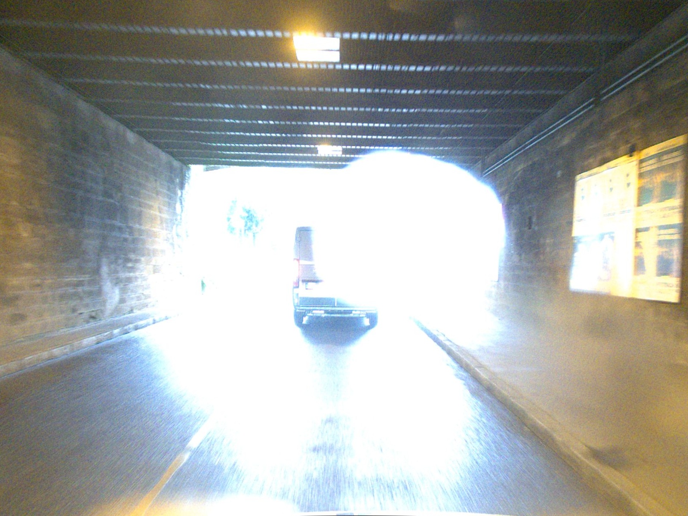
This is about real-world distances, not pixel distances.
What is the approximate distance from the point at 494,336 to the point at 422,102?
15.4ft

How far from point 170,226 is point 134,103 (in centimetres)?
617

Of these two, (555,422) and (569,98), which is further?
(569,98)

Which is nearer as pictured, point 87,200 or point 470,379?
point 470,379

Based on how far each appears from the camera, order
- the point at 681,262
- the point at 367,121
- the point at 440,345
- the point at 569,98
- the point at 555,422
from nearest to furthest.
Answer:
the point at 555,422 < the point at 681,262 < the point at 569,98 < the point at 440,345 < the point at 367,121

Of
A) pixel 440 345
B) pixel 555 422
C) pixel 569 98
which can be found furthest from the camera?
pixel 440 345

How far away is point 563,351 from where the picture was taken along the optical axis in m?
10.4

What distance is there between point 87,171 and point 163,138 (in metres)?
5.29

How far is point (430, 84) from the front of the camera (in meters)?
12.5

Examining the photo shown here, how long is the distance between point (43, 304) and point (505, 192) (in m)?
10.5

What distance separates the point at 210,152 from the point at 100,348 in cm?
929

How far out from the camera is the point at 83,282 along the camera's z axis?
42.7 ft

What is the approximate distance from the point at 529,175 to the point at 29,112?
957 centimetres

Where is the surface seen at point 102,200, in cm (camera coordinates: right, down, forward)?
(-489, -111, 1416)

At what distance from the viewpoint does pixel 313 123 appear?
50.8ft

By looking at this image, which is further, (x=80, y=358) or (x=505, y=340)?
(x=505, y=340)

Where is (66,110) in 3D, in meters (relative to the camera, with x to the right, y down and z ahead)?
(-4.92, -2.49, 12.39)

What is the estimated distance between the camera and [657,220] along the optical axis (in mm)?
8321

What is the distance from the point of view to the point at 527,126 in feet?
49.2

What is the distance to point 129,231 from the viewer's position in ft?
52.2

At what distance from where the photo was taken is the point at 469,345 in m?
11.3

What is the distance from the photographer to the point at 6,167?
10133 mm

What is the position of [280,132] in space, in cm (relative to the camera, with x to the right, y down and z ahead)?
(-154, -291, 1690)
